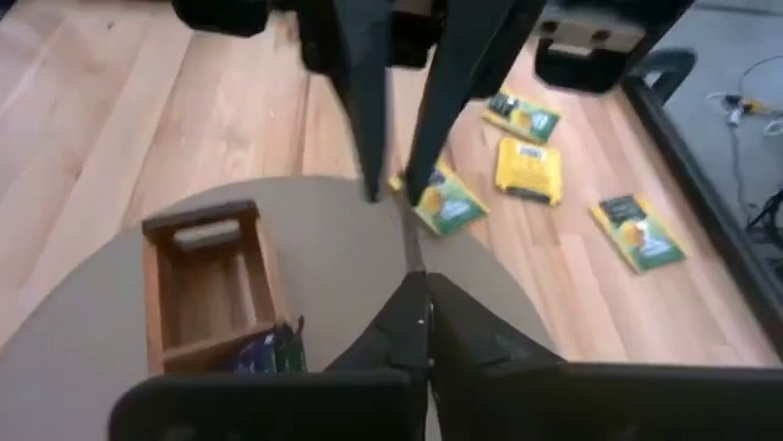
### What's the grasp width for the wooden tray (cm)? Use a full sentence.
The width across the wooden tray works out to 7.6 centimetres.

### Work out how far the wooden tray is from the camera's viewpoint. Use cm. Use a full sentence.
The photo places the wooden tray at a depth of 27.9 centimetres.

